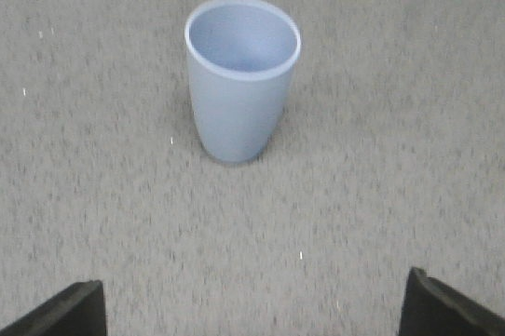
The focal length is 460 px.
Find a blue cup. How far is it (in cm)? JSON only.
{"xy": [243, 42], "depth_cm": 35.0}
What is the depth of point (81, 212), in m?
0.341
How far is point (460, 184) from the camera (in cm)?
39.5
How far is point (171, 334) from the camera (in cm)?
29.9
